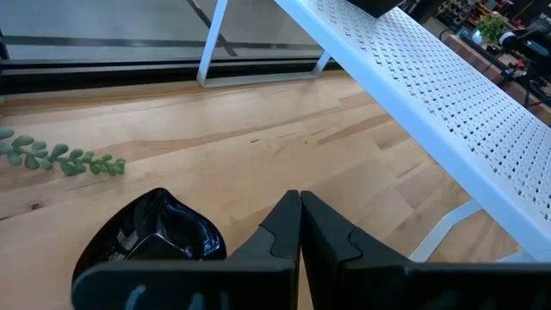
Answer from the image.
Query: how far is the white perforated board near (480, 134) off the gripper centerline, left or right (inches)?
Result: Best guess: 5.0 in to the right.
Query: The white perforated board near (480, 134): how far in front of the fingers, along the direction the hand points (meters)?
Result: Approximately 0.083 m.
